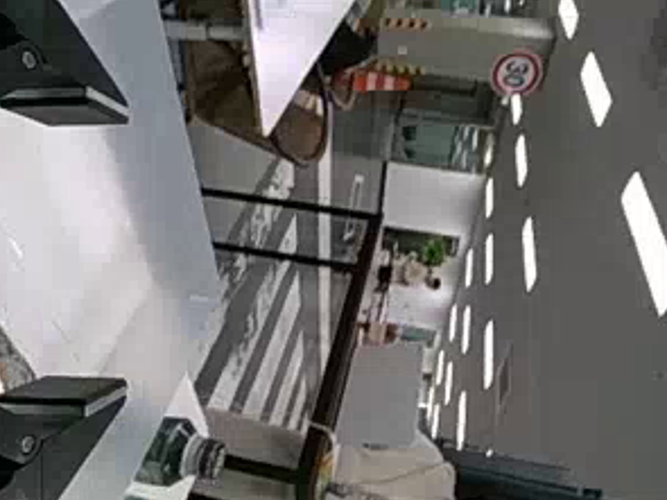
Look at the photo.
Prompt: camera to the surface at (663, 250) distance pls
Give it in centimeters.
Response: 321.0 centimeters

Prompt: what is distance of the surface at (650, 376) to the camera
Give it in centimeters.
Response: 310.9 centimeters

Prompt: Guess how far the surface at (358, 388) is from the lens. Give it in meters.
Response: 1.555 meters

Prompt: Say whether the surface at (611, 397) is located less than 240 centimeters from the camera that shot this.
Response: no

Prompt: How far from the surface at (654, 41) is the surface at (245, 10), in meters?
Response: 4.057 meters

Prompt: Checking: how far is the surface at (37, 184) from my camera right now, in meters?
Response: 0.375 meters

